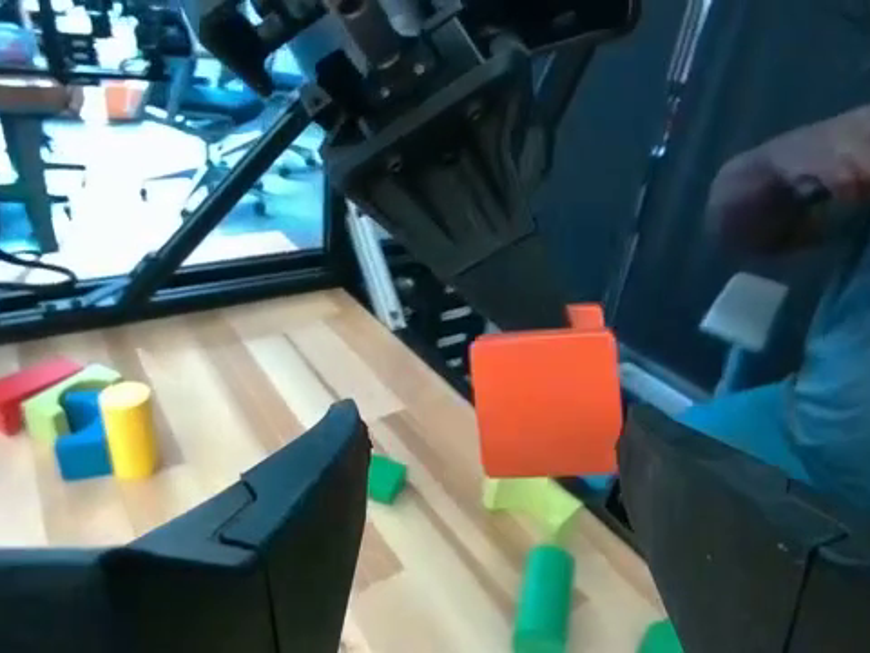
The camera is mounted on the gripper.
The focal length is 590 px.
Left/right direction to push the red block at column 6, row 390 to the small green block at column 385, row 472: right.
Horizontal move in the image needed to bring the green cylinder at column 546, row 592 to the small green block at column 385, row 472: left.
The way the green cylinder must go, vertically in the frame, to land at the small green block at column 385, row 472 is up.
